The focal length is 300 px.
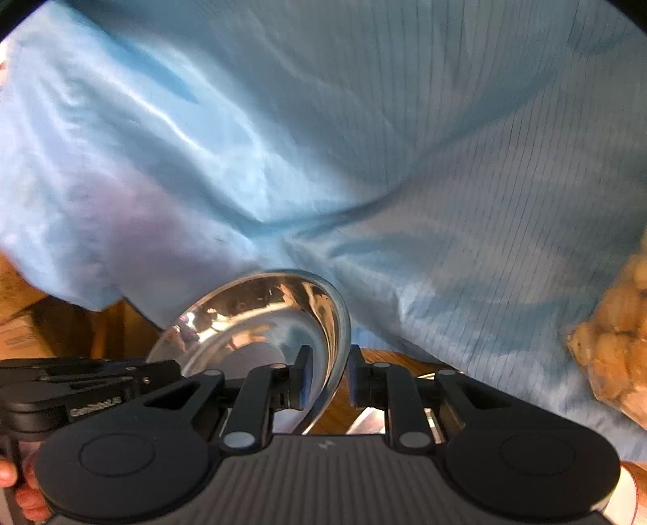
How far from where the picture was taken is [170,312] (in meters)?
0.236

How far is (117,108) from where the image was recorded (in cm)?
12.6

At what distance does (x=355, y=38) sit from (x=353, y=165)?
3.33 inches

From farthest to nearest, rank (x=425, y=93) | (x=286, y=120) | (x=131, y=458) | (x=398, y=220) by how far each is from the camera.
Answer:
(x=398, y=220)
(x=286, y=120)
(x=425, y=93)
(x=131, y=458)

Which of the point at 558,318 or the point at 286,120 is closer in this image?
the point at 558,318

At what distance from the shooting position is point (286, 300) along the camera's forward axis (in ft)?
0.639

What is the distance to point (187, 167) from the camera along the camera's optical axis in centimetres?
17.0

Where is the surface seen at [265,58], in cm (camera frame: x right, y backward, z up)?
(-3.3, -12.3, 11.7)

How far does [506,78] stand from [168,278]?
263mm

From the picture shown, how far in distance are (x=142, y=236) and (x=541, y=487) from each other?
0.244 meters

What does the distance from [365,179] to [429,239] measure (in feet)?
0.179

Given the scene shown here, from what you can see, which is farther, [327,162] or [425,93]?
[327,162]

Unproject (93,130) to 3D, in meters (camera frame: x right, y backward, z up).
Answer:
(-0.152, -0.131, 0.097)

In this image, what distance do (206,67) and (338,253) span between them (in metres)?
0.152

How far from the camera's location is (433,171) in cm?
16.4

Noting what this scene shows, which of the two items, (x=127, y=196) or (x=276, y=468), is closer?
(x=276, y=468)

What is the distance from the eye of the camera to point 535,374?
116 mm

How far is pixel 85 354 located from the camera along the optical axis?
11.46 inches

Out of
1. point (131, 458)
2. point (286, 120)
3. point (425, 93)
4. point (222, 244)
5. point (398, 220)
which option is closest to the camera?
point (131, 458)

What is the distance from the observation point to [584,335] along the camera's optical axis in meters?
0.113

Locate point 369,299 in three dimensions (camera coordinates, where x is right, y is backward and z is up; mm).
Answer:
(25, -184, -11)

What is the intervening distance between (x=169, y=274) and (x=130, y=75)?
15.5 centimetres

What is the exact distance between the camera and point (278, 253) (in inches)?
9.39
